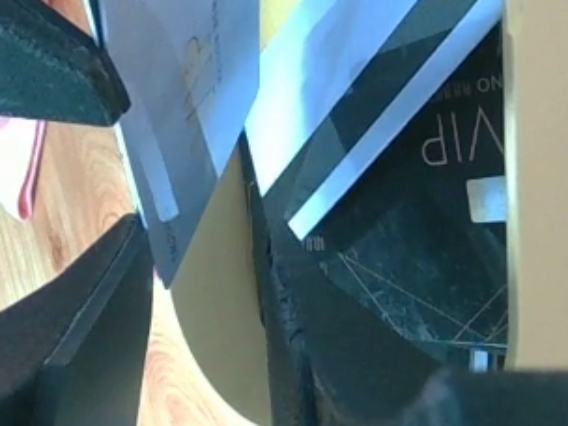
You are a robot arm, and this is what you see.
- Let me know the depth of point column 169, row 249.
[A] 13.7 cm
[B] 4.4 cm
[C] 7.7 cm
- [A] 13.7 cm
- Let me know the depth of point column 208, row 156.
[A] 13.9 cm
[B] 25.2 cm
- [A] 13.9 cm
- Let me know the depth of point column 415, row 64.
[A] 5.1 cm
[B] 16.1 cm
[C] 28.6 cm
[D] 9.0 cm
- [B] 16.1 cm
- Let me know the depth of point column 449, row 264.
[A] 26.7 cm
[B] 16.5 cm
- [B] 16.5 cm
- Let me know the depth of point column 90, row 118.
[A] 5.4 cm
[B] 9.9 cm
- [B] 9.9 cm
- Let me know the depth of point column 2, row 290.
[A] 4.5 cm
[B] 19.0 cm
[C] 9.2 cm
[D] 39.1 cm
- [D] 39.1 cm
